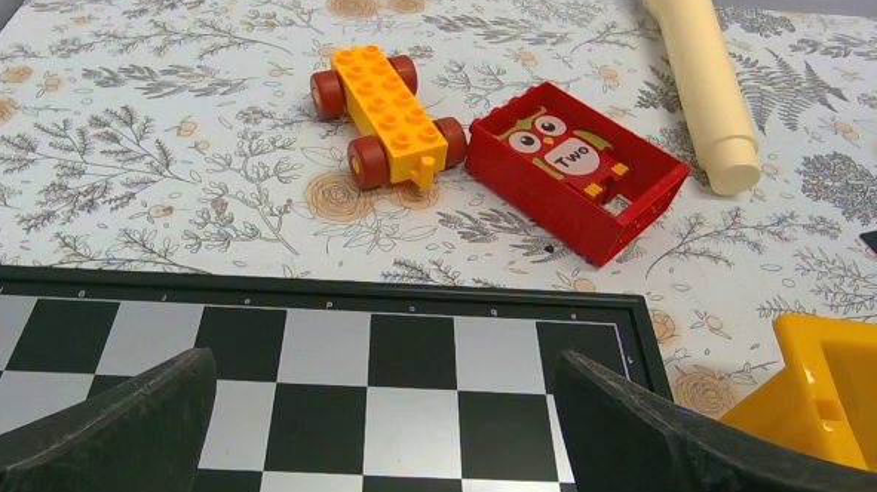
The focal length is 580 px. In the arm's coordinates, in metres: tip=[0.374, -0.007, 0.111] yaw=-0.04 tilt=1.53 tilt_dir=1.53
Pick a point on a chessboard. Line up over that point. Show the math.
Chessboard: pixel (402, 452)
Going straight down, the gripper lands at: (374, 471)
Offset right in the picture ≈ 0.011 m
Offset up in the picture ≈ 0.007 m
Picture right, in the arm's axes = (cos(yaw), sin(yaw)) = (cos(-0.04), sin(-0.04)) = (0.999, -0.040)
Picture up, in the arm's axes = (-sin(yaw), cos(yaw)) = (0.040, 0.999)
Move = offset right × picture right + offset up × picture up = 0.011 × (0.999, -0.040) + 0.007 × (0.040, 0.999) = (0.011, 0.007) m
Goal = tip + move = (0.374, -0.007) + (0.011, 0.007) = (0.385, 0.000) m
Length of the move = √(0.011² + 0.007²) = 0.013 m
Lined up before moving (within 0.02 m)? 0.013 < 0.02, so yes
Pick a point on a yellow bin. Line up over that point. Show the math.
Yellow bin: pixel (819, 393)
Going straight down, the gripper lands at: (374, 471)
Offset right in the picture ≈ 0.132 m
Offset up in the picture ≈ 0.005 m
Picture right, in the arm's axes = (cos(yaw), sin(yaw)) = (cos(-0.04), sin(-0.04)) = (0.999, -0.040)
Picture up, in the arm's axes = (-sin(yaw), cos(yaw)) = (0.040, 0.999)
Move = offset right × picture right + offset up × picture up = 0.132 × (0.999, -0.040) + 0.005 × (0.040, 0.999) = (0.132, 0.000) m
Goal = tip + move = (0.374, -0.007) + (0.132, 0.000) = (0.506, -0.007) m
Length of the move = √(0.132² + 0.000²) = 0.132 m
Lined up before moving (within 0.02 m)? 0.132 ≥ 0.02, so no
